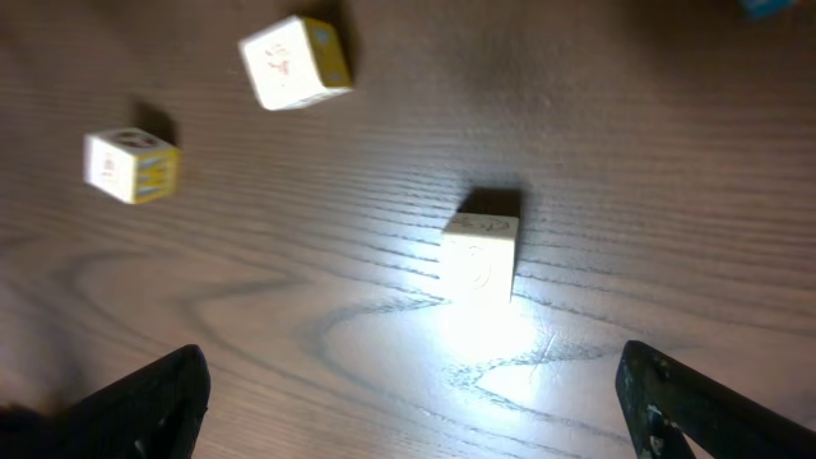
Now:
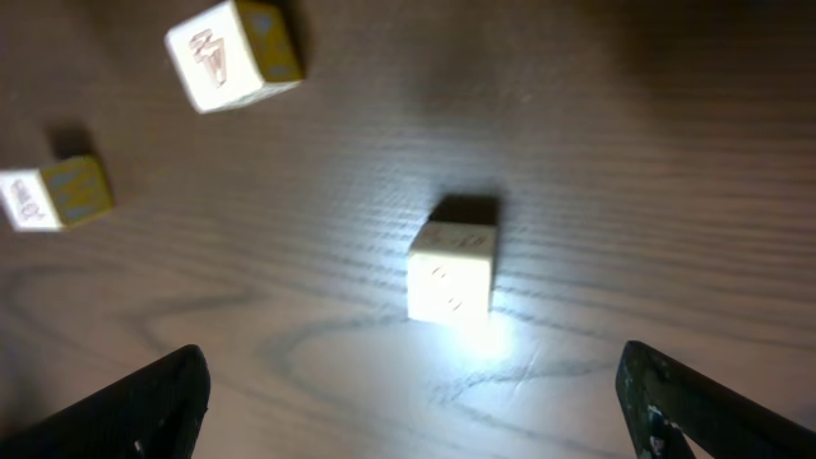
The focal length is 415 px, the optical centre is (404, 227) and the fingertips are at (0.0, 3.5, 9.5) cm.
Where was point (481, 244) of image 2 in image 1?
[507, 228]
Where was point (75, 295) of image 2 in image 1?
[131, 278]
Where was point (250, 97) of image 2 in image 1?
[309, 100]
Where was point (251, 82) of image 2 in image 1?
[313, 87]
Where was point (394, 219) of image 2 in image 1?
[426, 211]
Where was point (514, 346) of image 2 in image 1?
[533, 330]
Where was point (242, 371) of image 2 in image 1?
[279, 353]
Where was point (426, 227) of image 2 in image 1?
[455, 217]
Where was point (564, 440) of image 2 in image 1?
[579, 423]
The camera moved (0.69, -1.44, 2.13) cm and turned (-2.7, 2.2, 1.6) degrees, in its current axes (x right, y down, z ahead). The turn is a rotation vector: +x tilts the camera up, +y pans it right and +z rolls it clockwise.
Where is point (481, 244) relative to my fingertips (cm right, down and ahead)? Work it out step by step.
In image 1: (507, 228)
Lens distortion: small
Corrected for the turn = (507, 228) rotated by (2.7, -2.2, -1.6) degrees = (490, 206)
Parallax in y = 206 - 244 = -38 px
Pixels from centre = 206 - 227 = -21 px
Depth = (focal length * move down - pixels from centre * move ahead) / parallax = (415 * (-1.44) - (-21) * 2.13) / (-38) = (-597.6 - (-44.73)) / (-38) = -552.87 / (-38) = 14.5 cm
Right of the camera = (x - centre x) * depth / focal length = (481 - 404) * 14.5 / 415 = 2.7 cm
Down from the camera = (y - centre y) * depth / focal length = (244 - 227) * 14.5 / 415 = 0.6 cm
Offset = (right, down, depth) - fingertips = (2.7, 0.6, 14.5) - (0.0, 3.5, 9.5) = (2.7, -2.9, 5.0) cm
Would the fingertips close on that exact spot? no
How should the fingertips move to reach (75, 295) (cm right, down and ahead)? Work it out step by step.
In image 1: (131, 278)
Lens distortion: small
Corrected for the turn = (131, 278) rotated by (2.7, -2.2, -1.6) degrees = (110, 267)
Parallax in x = 110 - 75 = 35 px
Pixels from centre = 110 - 404 = -294 px
Depth = (focal length * move right - pixels from centre * move ahead) / parallax = (415 * 0.69 - (-294) * 2.13) / 35 = (286.35 - (-626.22)) / 35 = 912.57 / 35 = 26.1 cm
Right of the camera ~ -20.9 cm
Down from the camera ~ 4.3 cm
Offset = (right, down, depth) - fingertips = (-20.9, 4.3, 26.1) - (0.0, 3.5, 9.5) = (-20.9, 0.8, 16.6) cm
Would the fingertips close on that exact spot? no
